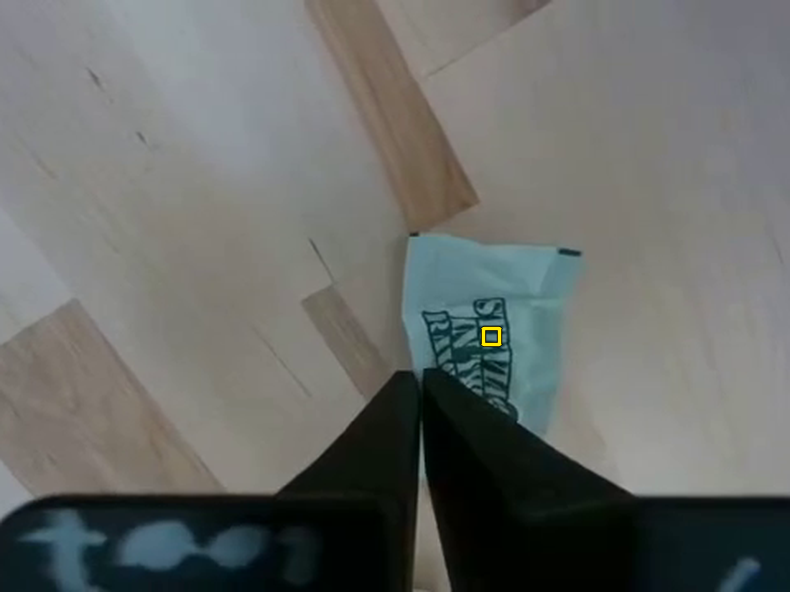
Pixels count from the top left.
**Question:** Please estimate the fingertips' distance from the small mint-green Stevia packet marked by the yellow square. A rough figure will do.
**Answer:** about 2 cm

